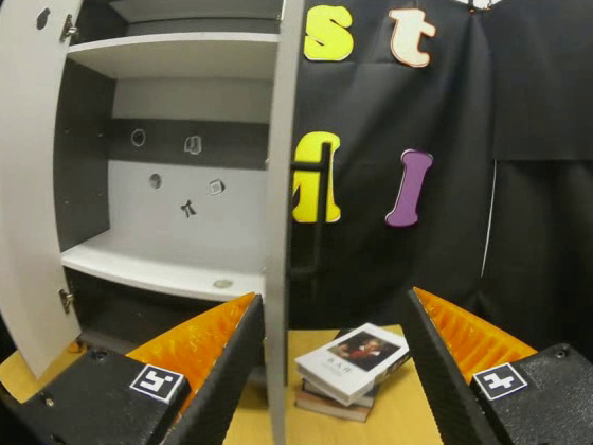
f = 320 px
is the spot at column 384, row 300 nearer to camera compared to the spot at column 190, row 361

No

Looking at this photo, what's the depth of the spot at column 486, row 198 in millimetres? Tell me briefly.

1067 millimetres.

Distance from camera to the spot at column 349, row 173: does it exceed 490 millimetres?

Yes

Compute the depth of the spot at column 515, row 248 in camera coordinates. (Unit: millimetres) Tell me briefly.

About 959 millimetres.

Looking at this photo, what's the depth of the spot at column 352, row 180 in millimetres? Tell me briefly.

About 1048 millimetres from the camera.

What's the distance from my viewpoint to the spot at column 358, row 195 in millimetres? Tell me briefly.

Estimated at 1060 millimetres.

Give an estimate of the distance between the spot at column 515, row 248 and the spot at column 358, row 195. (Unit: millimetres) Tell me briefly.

Roughly 631 millimetres.

